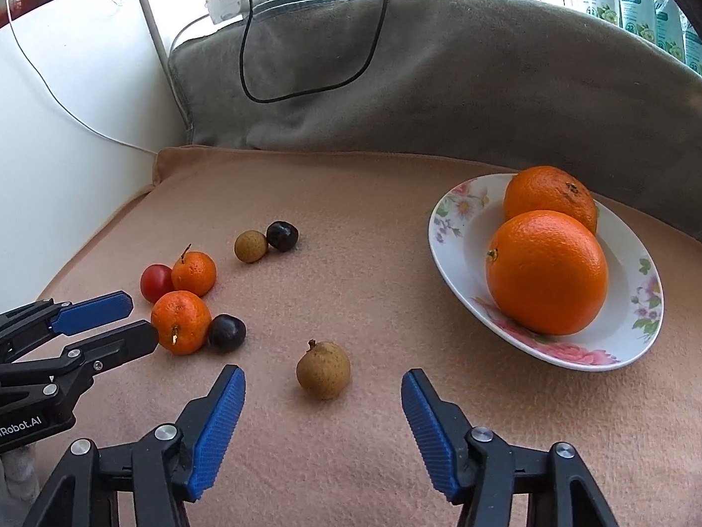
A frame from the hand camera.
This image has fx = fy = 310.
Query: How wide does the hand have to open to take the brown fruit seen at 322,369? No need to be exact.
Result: approximately 3 centimetres
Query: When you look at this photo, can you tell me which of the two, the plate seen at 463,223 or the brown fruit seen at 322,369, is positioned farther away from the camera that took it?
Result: the plate
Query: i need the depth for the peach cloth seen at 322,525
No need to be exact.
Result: approximately 11 centimetres
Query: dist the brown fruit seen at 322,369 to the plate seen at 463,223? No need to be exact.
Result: approximately 14 centimetres
